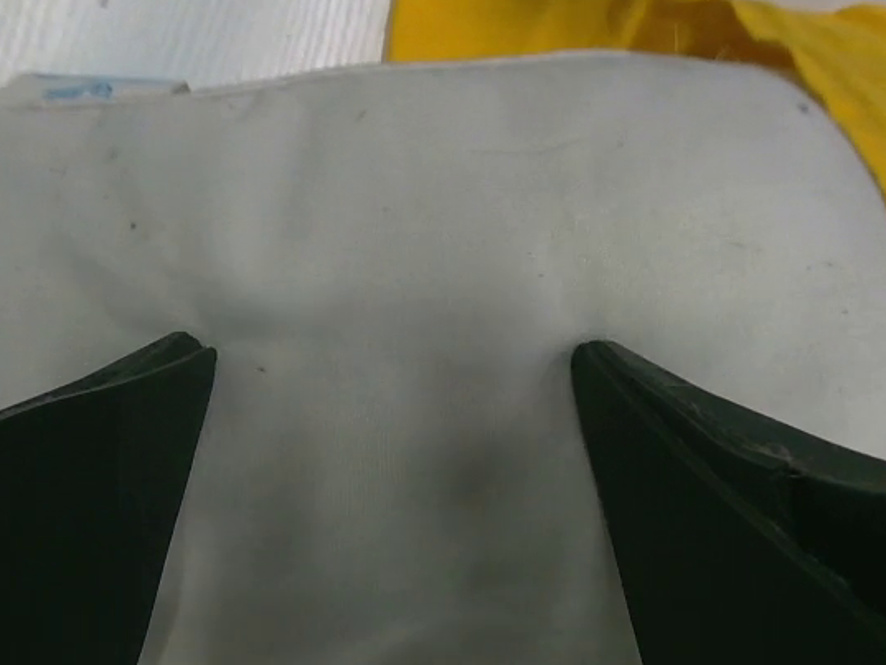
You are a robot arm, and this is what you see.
The off-center distance of the pillow at (406, 223) from the gripper centerline is 0.4 cm right.
The fingertips would come level with the pillow at (406, 223) after a forward move of 2.2 cm.
